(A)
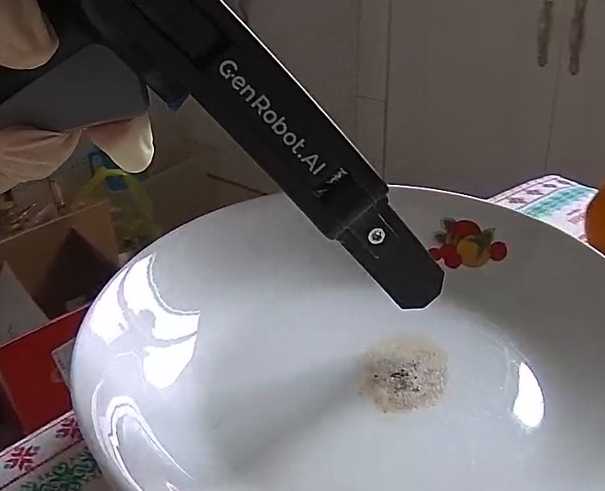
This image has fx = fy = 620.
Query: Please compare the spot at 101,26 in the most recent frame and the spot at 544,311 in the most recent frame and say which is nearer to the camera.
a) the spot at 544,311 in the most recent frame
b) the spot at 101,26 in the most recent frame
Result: b
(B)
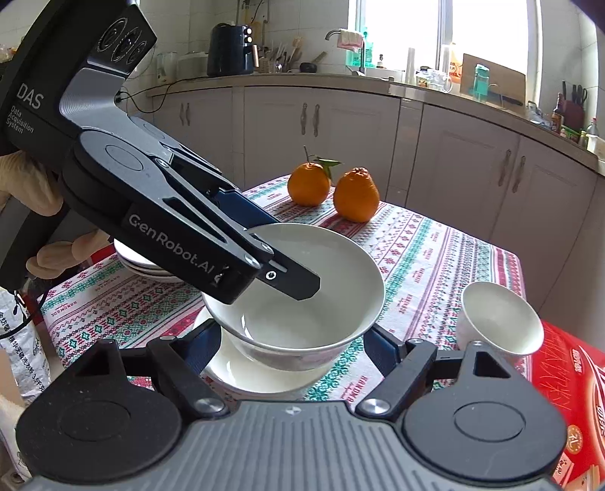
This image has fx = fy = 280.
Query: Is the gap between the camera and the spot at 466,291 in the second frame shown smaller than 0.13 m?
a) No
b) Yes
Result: a
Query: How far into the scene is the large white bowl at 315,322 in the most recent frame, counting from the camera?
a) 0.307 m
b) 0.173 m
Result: b
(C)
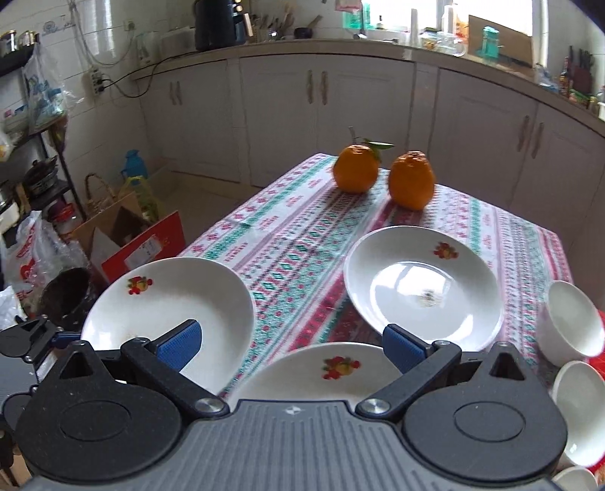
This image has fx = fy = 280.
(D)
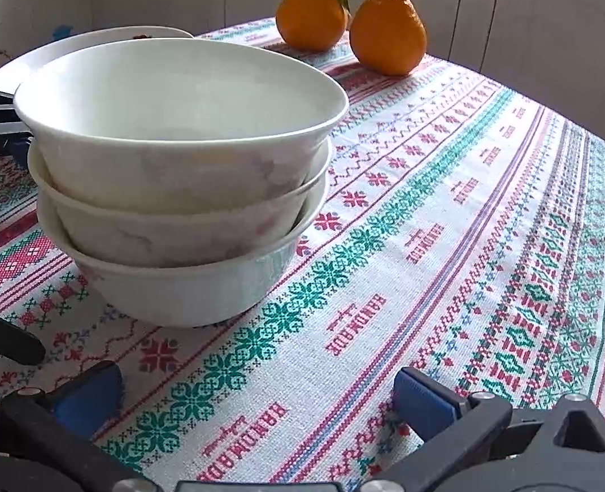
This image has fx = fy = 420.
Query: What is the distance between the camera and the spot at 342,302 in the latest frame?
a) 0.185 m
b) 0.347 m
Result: a
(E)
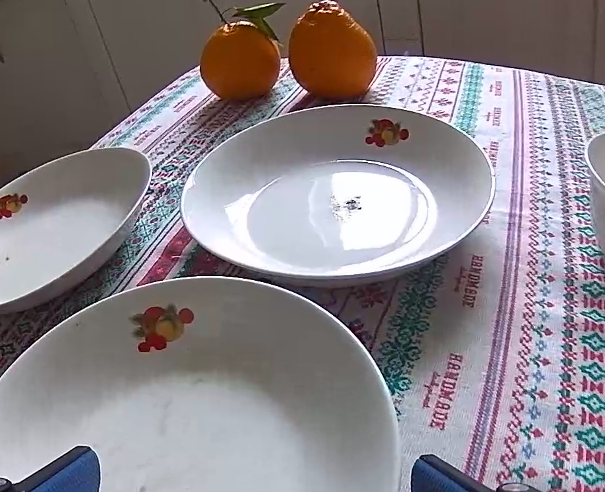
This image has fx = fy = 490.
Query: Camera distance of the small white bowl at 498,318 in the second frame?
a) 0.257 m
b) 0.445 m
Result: a
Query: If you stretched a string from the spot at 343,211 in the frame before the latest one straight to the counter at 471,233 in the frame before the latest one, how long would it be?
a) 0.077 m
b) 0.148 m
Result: a
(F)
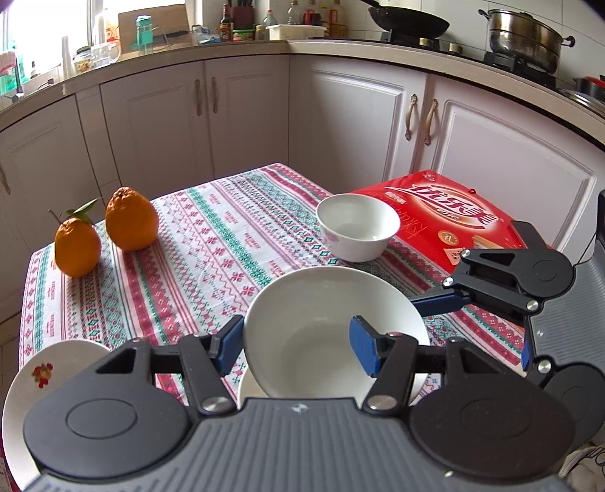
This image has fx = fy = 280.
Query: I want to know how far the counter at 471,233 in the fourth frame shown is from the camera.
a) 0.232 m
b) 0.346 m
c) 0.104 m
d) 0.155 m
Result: a
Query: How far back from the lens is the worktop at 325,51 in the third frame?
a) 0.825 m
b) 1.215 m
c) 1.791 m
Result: a
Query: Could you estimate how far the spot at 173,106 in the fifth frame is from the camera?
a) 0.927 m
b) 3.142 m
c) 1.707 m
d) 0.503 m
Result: d
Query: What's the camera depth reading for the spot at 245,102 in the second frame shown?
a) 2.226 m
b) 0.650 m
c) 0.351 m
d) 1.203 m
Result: d
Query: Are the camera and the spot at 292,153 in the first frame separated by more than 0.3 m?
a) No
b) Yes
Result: a
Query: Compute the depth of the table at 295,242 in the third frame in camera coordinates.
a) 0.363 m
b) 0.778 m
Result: a
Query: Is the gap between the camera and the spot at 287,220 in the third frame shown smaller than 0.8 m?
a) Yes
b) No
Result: a
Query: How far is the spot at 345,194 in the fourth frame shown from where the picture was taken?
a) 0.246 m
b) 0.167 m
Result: a
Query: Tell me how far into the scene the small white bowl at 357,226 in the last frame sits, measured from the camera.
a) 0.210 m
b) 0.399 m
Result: b
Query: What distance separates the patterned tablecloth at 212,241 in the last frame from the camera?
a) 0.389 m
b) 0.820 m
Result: a
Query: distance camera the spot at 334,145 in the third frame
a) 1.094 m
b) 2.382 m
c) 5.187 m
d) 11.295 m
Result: a
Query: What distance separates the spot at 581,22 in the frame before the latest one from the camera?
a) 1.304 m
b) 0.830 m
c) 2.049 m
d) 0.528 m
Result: b
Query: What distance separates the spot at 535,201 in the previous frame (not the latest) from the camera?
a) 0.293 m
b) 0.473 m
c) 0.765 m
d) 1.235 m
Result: a
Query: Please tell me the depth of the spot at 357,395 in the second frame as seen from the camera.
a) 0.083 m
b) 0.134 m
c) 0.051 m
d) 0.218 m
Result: d
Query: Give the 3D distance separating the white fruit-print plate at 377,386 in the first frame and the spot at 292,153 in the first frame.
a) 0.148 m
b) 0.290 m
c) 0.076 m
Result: c
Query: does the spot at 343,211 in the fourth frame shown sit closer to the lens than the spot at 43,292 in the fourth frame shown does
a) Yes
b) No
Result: b
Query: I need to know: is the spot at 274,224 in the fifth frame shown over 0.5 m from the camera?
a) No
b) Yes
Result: a
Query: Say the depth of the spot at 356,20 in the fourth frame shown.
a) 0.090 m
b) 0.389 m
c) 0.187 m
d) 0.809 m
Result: b
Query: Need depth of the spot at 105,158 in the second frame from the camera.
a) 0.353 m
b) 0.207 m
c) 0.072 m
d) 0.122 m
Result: c
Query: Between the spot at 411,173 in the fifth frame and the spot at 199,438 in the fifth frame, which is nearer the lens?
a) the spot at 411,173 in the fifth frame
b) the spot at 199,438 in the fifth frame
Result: b
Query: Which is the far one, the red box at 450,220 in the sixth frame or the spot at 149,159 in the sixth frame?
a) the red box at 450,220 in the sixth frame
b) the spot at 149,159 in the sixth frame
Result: b
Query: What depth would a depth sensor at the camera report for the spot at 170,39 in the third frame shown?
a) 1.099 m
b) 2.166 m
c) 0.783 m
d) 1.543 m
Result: a
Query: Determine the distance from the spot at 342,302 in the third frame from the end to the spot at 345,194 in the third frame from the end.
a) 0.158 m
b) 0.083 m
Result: b
